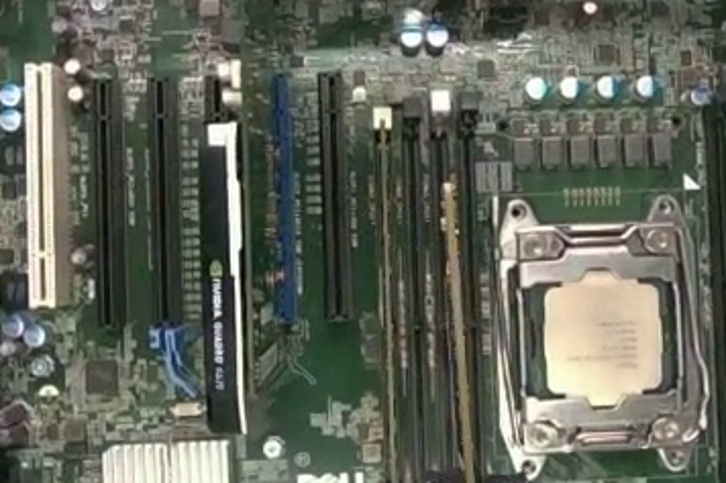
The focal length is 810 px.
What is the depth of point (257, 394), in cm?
23.1
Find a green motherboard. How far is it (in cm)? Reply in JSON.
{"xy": [582, 72], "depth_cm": 30.4}
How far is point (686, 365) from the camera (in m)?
0.299
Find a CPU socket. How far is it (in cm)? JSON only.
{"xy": [600, 361], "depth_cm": 29.3}
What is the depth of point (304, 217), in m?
0.297
